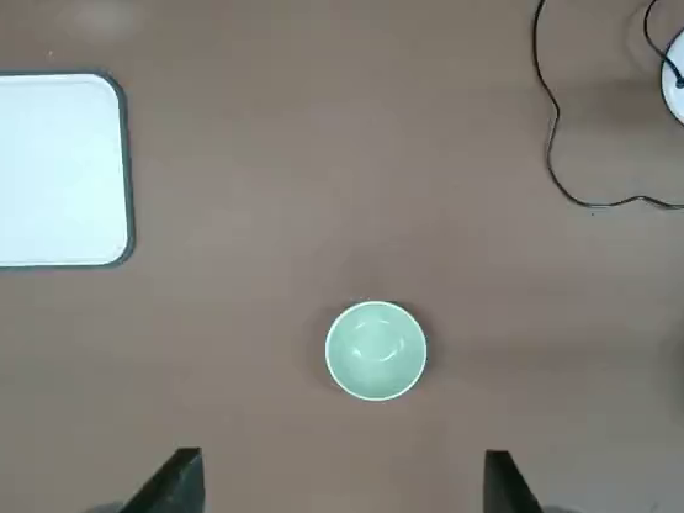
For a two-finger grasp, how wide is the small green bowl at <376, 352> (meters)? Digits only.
0.125

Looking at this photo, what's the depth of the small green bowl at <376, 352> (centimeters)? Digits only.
61.3

